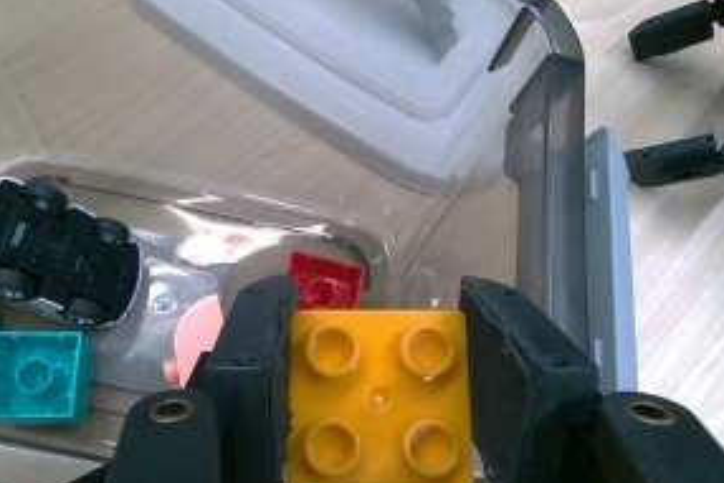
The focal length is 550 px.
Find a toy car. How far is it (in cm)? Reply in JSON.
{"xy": [49, 254], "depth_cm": 20.2}
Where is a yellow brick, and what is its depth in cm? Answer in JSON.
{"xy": [375, 400], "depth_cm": 9.9}
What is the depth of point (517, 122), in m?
0.161
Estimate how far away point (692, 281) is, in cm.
27.9
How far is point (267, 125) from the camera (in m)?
0.287
